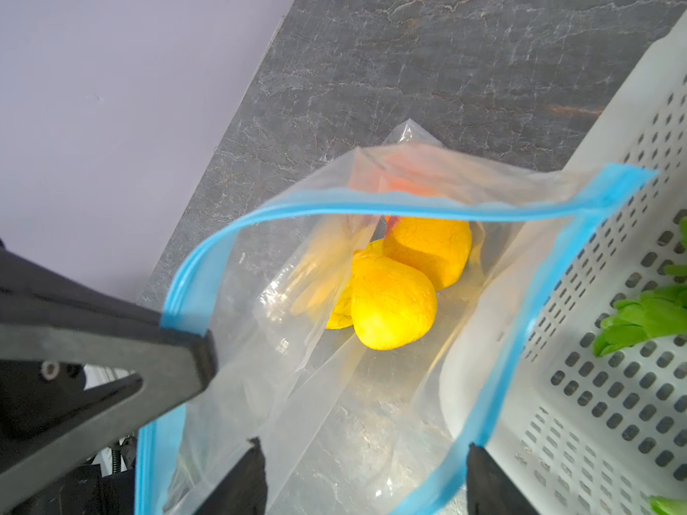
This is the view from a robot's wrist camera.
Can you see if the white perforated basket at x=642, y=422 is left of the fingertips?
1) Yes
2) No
2)
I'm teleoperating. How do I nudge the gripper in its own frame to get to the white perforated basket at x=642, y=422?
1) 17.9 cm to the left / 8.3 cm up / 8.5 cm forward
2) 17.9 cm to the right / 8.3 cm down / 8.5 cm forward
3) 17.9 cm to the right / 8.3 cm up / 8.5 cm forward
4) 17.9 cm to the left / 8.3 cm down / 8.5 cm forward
2)
